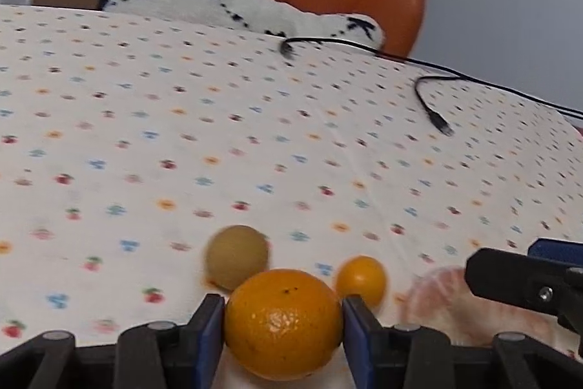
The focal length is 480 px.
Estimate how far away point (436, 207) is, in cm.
29.3
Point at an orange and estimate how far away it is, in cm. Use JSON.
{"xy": [283, 322], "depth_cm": 13.6}
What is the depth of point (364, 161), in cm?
31.2
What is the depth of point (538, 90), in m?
1.16
